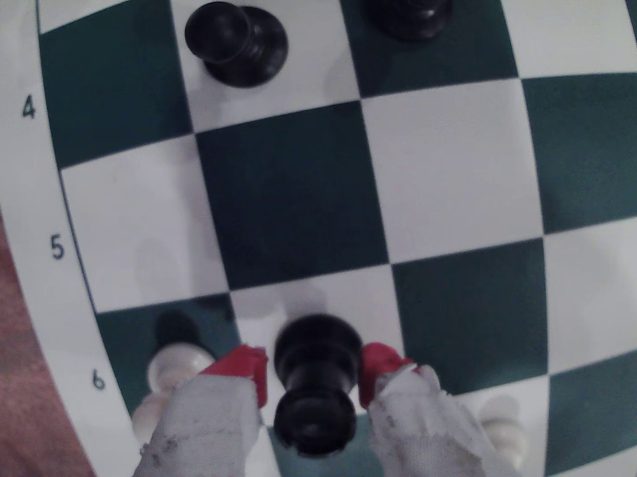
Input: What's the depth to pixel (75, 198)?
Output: 120 mm
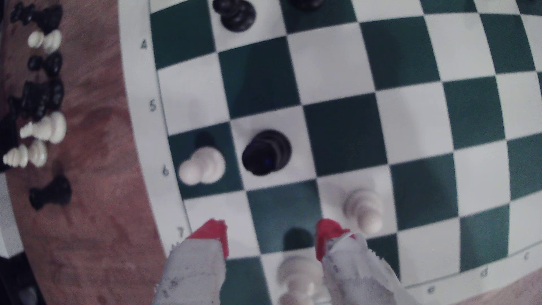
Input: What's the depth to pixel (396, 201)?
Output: 169 mm
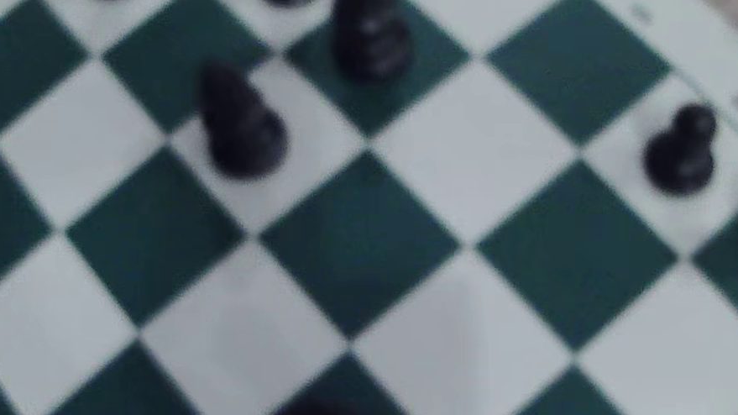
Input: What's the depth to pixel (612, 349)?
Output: 234 mm
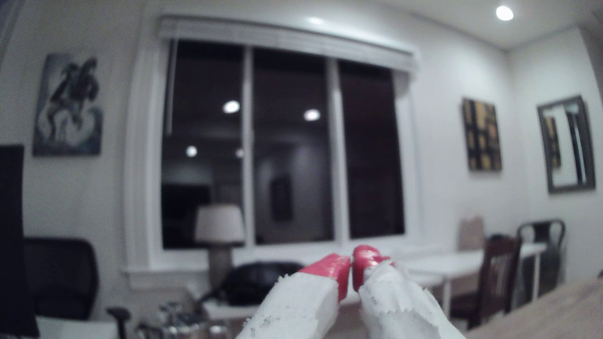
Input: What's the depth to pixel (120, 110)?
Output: 1223 mm
